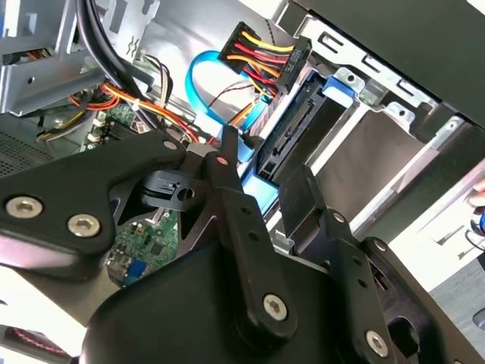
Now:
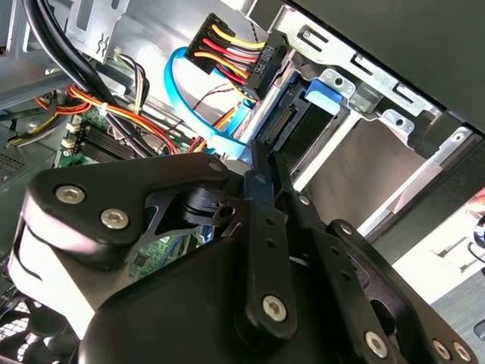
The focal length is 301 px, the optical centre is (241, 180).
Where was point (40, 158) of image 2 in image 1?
[66, 151]
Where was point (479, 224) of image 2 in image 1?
[475, 212]
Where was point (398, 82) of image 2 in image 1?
[401, 78]
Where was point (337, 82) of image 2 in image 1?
[349, 78]
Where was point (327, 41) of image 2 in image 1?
[342, 44]
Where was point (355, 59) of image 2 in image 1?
[365, 59]
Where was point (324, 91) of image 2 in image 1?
[339, 87]
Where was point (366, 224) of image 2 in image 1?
[372, 203]
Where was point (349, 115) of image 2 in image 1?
[359, 107]
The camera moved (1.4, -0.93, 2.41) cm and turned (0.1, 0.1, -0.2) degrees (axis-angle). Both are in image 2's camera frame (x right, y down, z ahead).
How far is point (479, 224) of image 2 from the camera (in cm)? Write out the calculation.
In image 1: (475, 212)
Lens distortion: small
Without the rotation = (475, 212) rotated by (-0.1, -0.1, 0.2) degrees = (474, 213)
Disparity in y = 213 - 224 = -11 px
Pixels from centre = 213 - 180 = 33 px
Depth = (focal length * move down - pixels from centre * move ahead) / disparity = (301 * (-0.93) - 33 * 2.41) / (-11) = (-279.93 - 79.53) / (-11) = -359.46 / (-11) = 32.7 cm
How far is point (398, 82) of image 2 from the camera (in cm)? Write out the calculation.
In image 1: (401, 78)
Lens distortion: small
Without the rotation = (401, 78) rotated by (-0.1, -0.1, 0.2) degrees = (401, 79)
Disparity in x = 401 - 398 = 3 px, too small to triangulate
Depth by eye: about 12.1 cm
